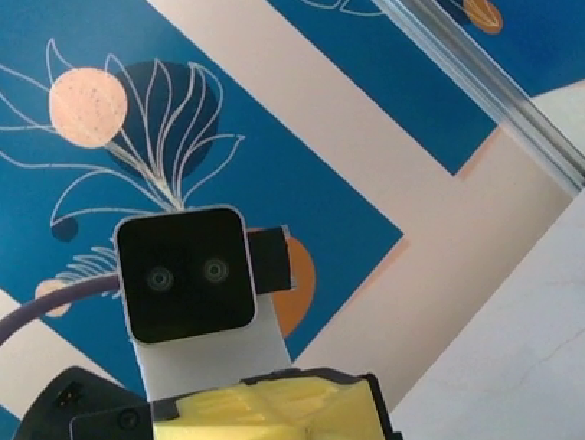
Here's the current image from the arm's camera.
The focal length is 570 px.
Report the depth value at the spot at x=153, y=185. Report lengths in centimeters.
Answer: about 76.9 centimeters
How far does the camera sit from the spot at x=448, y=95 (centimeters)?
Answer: about 80.4 centimeters
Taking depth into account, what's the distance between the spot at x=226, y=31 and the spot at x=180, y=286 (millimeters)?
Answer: about 653 millimeters
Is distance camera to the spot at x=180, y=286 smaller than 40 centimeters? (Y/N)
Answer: Y
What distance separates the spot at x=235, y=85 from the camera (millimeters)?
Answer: about 777 millimeters
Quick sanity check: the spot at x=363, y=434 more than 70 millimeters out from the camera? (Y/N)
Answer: Y
